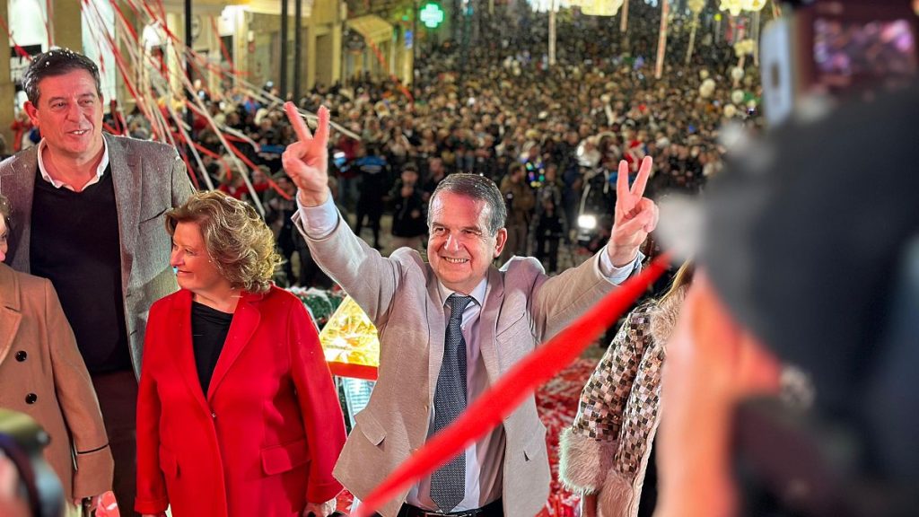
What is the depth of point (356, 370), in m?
4.02
